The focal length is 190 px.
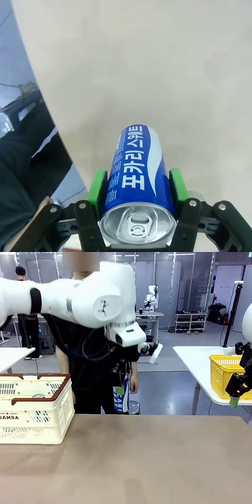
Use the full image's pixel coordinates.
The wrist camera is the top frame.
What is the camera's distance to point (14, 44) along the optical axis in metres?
1.346

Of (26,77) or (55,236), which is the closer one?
(55,236)

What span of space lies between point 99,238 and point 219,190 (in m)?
0.485

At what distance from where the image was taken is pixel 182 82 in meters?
0.377

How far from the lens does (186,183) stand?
471 millimetres

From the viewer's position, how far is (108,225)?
4.21 inches

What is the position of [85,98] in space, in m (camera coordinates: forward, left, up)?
(0.435, 0.095, 0.064)

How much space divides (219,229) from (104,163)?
1.405 ft

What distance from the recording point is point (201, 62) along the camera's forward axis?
353 mm

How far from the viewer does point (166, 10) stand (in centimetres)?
32.6

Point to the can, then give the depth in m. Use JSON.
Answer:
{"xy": [136, 168], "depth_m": 0.130}

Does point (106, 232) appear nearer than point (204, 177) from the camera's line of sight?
Yes

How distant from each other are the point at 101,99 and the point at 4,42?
61.23 inches

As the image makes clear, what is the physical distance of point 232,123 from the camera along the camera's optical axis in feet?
1.269

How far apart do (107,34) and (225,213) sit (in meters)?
0.381

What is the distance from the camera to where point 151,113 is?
41.7 centimetres

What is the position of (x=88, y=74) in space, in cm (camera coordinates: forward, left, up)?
(41.1, 8.3, 11.6)
